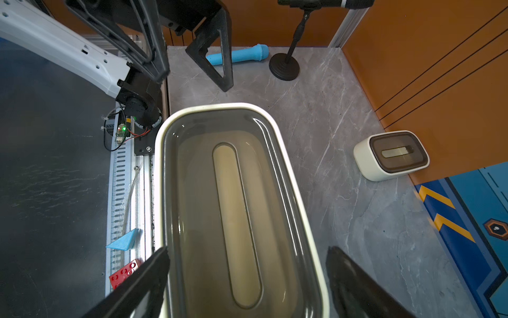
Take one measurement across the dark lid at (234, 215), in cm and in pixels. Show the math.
Physical size ≈ 10.6 cm
Edge pixels: (165, 221), (299, 210)
Apparent size = √((299 - 165)² + (221 - 210)²) = 134 px
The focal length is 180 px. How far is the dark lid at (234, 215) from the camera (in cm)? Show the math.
Distance from the camera = focal length × physical size / apparent size = 180 × 10.6 / 134 = 14.2 cm
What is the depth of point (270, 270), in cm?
13.4
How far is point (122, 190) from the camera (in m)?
0.41
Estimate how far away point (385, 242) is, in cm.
48.3
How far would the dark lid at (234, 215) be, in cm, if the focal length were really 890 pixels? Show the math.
Distance from the camera = focal length × physical size / apparent size = 890 × 10.6 / 134 = 70.4 cm
